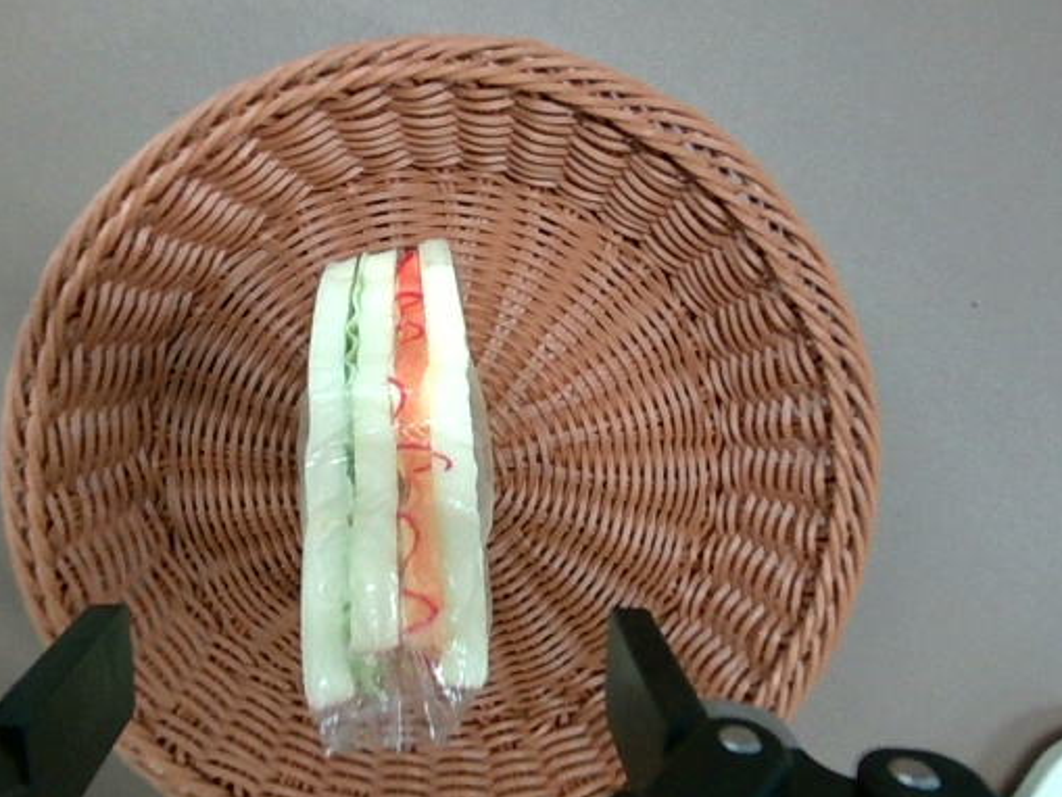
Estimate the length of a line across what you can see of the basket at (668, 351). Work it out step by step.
True span ≈ 28.9 cm
Edges: (3, 443), (877, 443)
Span in the image = 877 - 3 = 874 px
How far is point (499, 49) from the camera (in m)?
0.25
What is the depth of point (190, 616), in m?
0.31
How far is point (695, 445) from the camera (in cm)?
30.8
